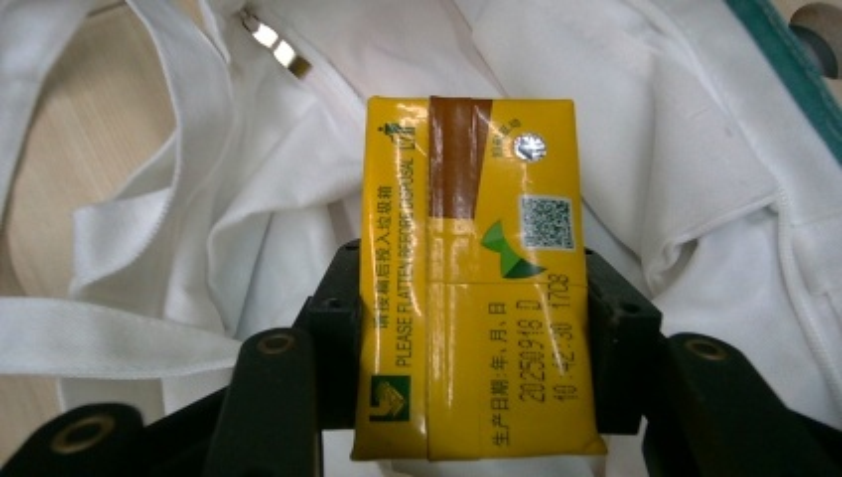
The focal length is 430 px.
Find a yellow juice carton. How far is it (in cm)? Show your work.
Position in the image: (475, 370)
Edges: (362, 278), (584, 278)
Apparent span = 584 − 362 = 222 px
Real span ≈ 4.0 cm
Distance = focal length × real span / apparent span = 430 × 4.0 / 222 = 7.7 cm
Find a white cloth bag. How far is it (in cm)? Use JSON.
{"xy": [711, 175], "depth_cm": 14.9}
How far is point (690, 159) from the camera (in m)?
0.15
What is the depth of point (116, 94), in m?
0.20
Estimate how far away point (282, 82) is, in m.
0.19
